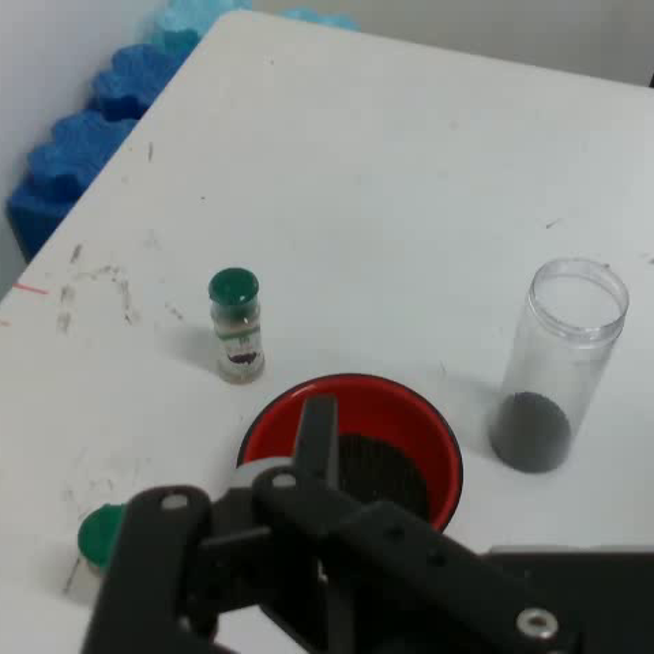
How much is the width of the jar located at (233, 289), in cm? I'd say 3.3 cm.
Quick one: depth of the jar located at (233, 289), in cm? Close to 60.2 cm.
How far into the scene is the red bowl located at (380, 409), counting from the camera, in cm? Looks like 61.4 cm.
